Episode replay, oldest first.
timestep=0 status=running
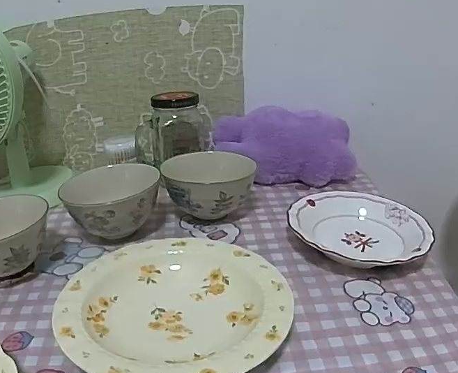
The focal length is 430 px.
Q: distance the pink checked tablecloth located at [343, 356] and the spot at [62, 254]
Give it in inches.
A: 13 inches
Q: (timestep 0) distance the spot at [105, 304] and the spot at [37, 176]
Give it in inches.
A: 16 inches
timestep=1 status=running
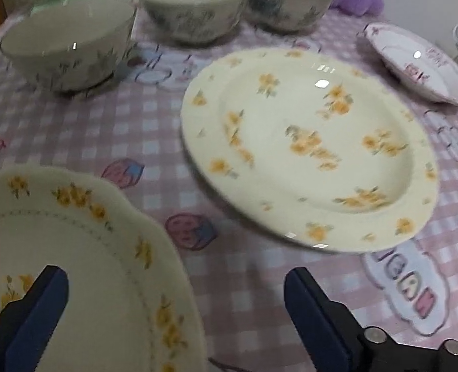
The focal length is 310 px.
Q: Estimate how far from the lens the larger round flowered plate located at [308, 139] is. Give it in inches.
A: 9 inches
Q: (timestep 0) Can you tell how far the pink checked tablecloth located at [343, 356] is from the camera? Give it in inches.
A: 13 inches
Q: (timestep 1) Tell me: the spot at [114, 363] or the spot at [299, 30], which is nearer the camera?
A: the spot at [114, 363]
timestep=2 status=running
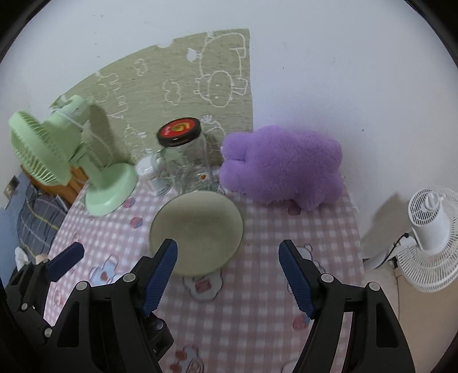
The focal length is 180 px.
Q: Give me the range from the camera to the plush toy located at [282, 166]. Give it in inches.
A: 10 inches
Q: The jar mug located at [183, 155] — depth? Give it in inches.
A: 10 inches
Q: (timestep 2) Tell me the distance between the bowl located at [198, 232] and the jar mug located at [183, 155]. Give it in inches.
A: 5 inches
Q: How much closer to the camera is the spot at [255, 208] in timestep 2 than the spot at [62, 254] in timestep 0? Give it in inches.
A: 7 inches
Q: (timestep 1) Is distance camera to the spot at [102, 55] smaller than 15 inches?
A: yes
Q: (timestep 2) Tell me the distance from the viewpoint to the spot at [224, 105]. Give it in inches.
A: 11 inches
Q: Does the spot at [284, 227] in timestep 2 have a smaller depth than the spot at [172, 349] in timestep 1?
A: no
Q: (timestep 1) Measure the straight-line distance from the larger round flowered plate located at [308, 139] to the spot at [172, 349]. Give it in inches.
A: 7 inches
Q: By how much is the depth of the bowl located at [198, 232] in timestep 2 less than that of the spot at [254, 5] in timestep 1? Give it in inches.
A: 3 inches
